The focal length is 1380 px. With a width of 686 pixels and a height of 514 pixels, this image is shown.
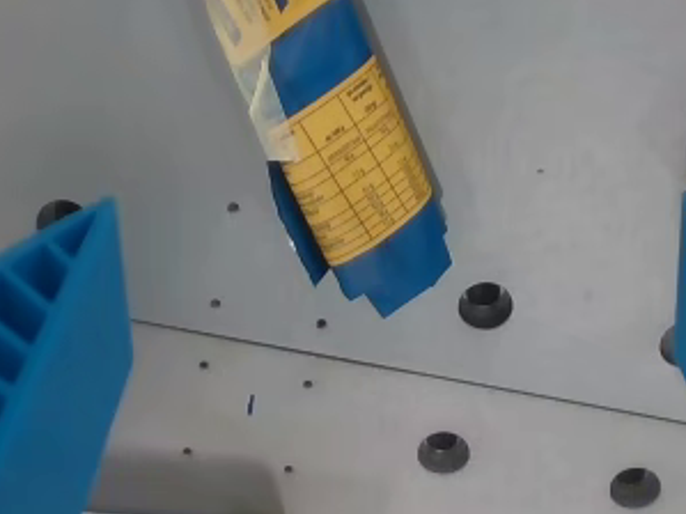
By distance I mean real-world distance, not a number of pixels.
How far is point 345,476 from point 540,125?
0.15 m

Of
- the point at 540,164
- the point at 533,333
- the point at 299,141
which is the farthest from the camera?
the point at 533,333

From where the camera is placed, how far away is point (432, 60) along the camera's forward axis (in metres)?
0.42

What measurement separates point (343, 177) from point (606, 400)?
0.14m

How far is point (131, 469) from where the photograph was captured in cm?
49.4

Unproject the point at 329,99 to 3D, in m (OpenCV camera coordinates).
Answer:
(-0.004, -0.046, 0.402)

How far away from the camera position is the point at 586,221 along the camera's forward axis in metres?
0.45

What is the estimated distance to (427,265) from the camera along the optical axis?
42.8 cm

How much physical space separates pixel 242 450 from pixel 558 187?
5.77 inches

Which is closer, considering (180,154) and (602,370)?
(180,154)

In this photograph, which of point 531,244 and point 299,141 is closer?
point 299,141

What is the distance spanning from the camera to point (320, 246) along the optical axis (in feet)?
1.38

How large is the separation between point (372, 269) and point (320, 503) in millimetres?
116

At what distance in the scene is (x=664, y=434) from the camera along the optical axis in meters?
0.48

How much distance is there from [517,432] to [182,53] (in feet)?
0.58

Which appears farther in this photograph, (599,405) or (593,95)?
(599,405)

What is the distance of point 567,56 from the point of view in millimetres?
421

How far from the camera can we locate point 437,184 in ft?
1.45

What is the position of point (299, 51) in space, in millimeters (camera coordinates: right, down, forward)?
(-13, -59, 398)

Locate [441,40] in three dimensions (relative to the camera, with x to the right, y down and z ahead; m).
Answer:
(0.030, -0.066, 0.420)

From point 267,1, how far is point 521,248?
122 mm

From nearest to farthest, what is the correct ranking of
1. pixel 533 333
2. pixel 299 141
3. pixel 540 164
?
pixel 299 141, pixel 540 164, pixel 533 333

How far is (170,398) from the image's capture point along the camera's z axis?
481mm
